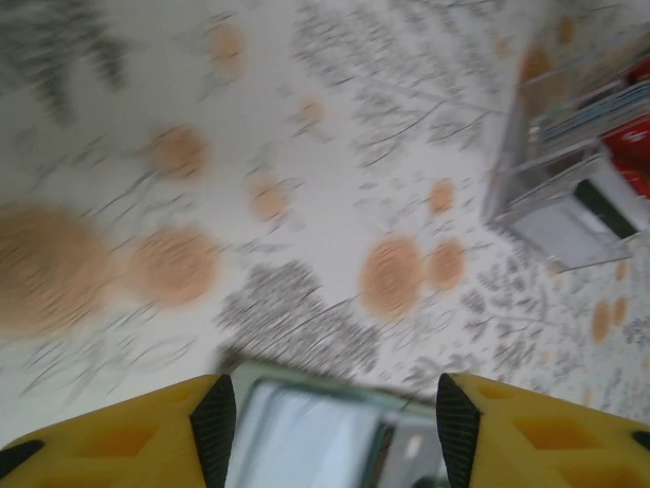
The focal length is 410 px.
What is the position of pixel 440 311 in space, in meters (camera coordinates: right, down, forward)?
(0.065, 0.038, 0.230)

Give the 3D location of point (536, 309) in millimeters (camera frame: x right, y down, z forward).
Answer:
(150, 47, 290)

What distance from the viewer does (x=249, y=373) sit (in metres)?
0.17

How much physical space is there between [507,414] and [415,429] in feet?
0.51

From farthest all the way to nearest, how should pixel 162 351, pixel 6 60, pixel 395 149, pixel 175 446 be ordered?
1. pixel 395 149
2. pixel 162 351
3. pixel 6 60
4. pixel 175 446

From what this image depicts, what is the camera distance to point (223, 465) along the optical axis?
0.09 m

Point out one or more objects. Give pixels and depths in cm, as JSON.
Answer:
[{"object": "card holder", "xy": [565, 212], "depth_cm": 23.7}]

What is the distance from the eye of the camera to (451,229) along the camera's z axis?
9.05 inches

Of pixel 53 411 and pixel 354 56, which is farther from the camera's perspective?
pixel 354 56

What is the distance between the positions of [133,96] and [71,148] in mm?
26

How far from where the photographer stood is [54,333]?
0.13 meters

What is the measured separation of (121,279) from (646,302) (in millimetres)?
488

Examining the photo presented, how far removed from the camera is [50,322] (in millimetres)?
125

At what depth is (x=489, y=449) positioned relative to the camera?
0.07 metres

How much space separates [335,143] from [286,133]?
2.5 cm

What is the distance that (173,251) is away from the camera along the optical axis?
0.14 meters

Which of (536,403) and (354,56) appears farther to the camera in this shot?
(354,56)

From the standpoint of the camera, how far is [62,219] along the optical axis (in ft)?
0.41
